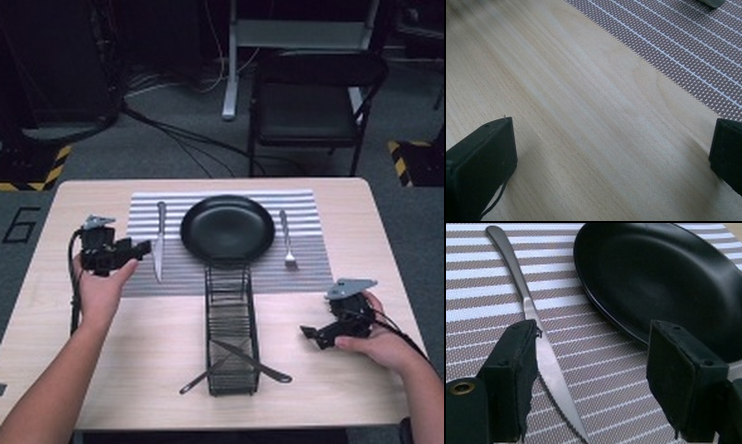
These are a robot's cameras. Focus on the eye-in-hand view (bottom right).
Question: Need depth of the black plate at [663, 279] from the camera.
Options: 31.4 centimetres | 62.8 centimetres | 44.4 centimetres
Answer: 31.4 centimetres

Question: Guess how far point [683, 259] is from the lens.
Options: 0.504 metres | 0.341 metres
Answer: 0.341 metres

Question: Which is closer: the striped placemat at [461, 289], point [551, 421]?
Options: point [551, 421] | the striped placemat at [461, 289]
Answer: point [551, 421]

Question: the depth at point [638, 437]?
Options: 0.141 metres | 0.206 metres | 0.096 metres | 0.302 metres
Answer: 0.206 metres

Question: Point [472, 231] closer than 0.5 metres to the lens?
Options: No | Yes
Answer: Yes

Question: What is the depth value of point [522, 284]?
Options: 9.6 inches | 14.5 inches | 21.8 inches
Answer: 9.6 inches

